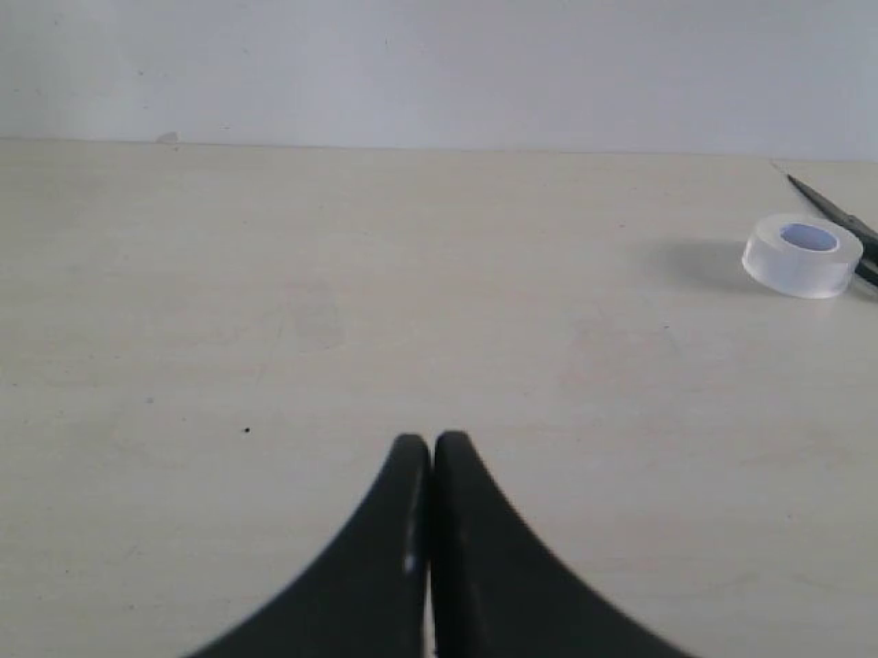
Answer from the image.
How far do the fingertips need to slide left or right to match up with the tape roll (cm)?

25.5 cm to the right.

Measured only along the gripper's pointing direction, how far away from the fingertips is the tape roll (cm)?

35.1 cm.

